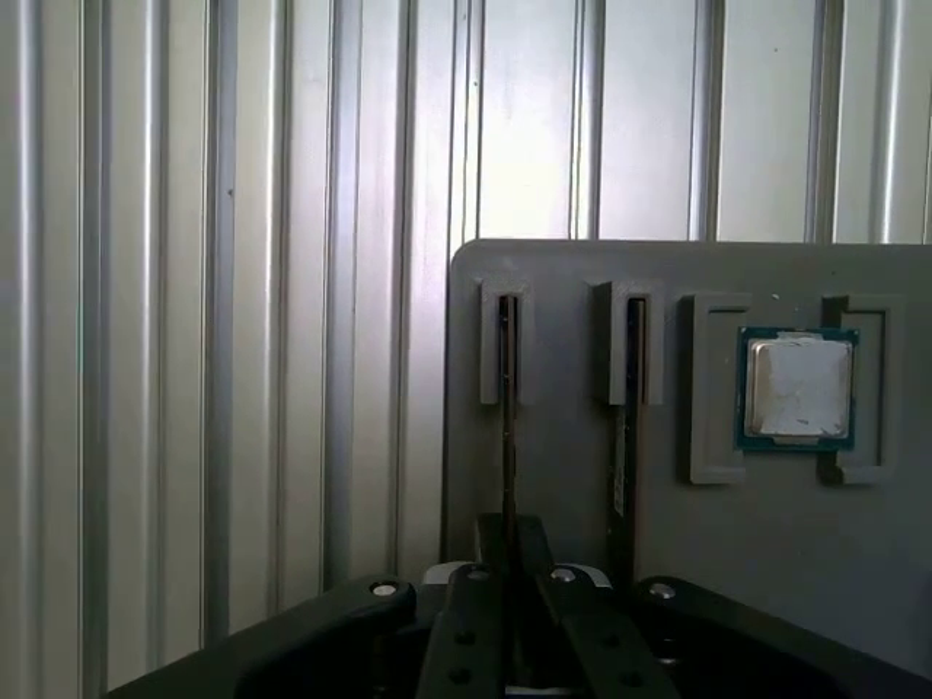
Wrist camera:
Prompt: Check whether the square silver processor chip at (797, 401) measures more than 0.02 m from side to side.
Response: Yes

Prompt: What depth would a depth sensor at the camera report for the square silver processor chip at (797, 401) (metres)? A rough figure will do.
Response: 0.17 m

